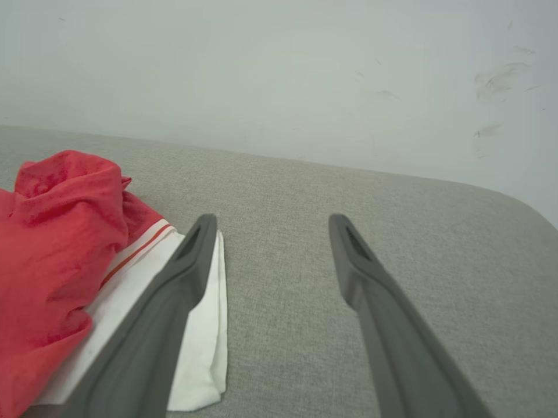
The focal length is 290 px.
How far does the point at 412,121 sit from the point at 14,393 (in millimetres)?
637

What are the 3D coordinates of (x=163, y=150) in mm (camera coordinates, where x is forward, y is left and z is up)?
(425, 177, 89)

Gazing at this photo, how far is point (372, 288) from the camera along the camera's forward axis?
7.7cm

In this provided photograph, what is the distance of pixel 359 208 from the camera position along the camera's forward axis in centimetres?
33.0

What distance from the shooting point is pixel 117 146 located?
1.393 ft

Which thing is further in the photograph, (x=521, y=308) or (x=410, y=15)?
(x=410, y=15)

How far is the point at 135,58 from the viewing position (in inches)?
21.90

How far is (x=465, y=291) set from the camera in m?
0.248

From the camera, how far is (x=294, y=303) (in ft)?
0.724

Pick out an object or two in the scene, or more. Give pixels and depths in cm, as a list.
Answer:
- garment (34, 244): 18.6 cm

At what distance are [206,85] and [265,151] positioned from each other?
0.605ft

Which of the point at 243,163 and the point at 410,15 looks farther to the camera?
the point at 410,15

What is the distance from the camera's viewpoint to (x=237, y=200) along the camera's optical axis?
0.319 meters

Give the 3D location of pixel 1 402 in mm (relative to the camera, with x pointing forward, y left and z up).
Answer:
(136, 146, -102)

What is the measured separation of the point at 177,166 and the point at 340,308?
274mm

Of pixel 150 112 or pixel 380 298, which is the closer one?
pixel 380 298

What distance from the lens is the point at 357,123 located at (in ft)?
1.883

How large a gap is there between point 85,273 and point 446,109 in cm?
61.2
